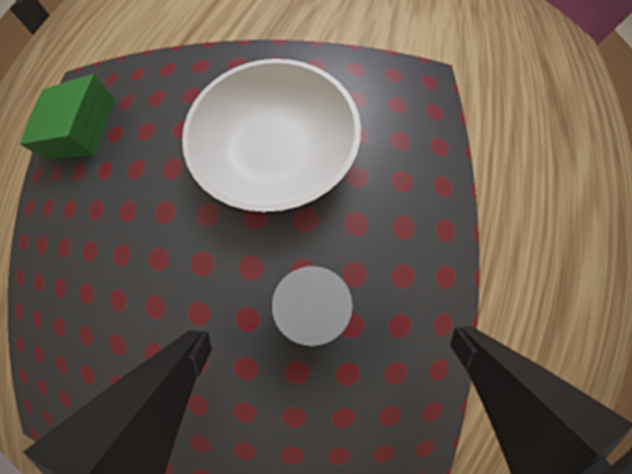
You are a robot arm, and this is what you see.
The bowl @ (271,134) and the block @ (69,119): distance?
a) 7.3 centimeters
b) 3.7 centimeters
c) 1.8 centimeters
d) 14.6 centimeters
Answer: d)
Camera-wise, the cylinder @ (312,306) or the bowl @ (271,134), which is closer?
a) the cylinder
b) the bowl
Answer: a)
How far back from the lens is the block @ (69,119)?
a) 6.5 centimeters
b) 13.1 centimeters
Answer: b)
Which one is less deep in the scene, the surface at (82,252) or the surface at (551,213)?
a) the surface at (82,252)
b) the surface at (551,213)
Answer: a)
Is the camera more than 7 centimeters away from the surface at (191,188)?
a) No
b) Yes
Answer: b)
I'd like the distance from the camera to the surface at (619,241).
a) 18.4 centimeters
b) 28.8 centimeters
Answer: a)
